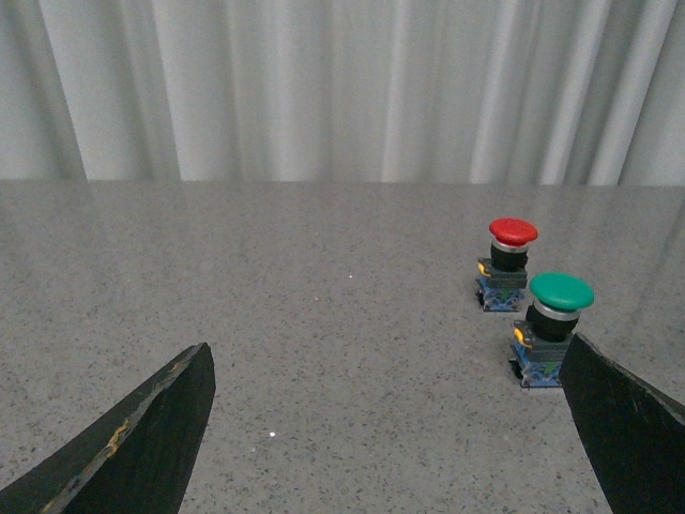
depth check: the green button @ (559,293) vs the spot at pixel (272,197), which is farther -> the spot at pixel (272,197)
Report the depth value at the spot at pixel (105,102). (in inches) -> about 24.6 in
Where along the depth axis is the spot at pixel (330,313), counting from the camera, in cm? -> about 37.3 cm
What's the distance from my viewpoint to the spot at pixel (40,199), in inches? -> about 24.0 in
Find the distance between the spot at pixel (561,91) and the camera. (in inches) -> about 24.5 in
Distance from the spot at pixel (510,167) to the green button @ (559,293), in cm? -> about 47.3 cm
